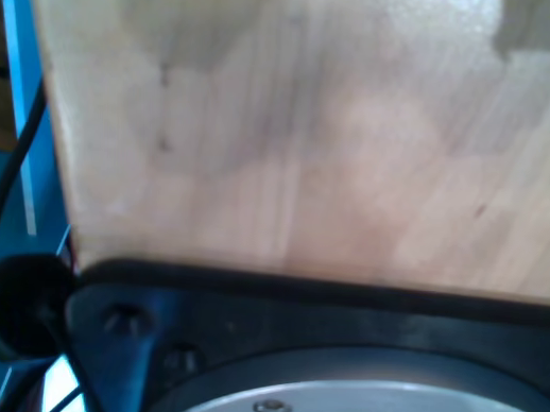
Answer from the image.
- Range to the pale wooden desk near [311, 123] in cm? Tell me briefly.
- The pale wooden desk near [311, 123] sits about 11.3 centimeters away.
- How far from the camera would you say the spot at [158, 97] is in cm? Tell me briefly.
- The depth is 11.1 centimeters.
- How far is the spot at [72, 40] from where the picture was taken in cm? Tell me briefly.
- I'd say 10.5 centimeters.
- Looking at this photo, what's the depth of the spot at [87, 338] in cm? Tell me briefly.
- Approximately 15.1 centimeters.
